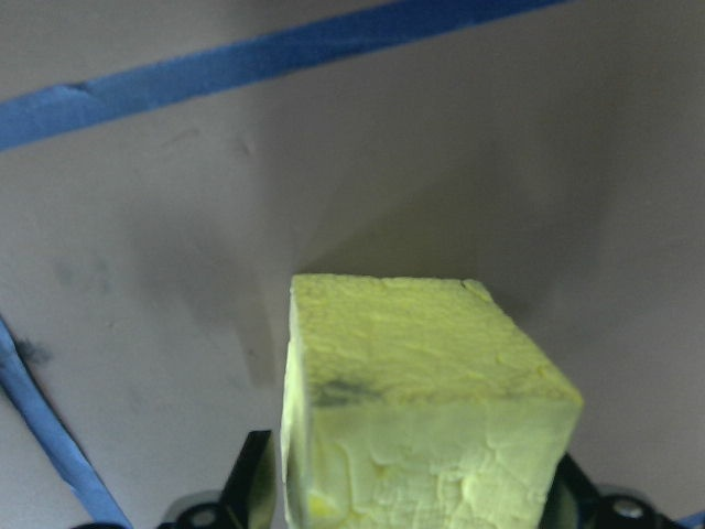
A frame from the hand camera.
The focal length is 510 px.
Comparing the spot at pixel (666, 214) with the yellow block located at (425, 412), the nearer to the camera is the yellow block located at (425, 412).
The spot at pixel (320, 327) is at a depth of 12 cm.
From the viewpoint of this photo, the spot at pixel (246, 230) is 14 cm away.
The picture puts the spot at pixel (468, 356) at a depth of 12 cm.
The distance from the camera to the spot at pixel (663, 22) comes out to 14 cm.
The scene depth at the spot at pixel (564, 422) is 11 cm.
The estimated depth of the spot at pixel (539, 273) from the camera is 16 cm.
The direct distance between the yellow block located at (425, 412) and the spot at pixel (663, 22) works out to 12 cm.
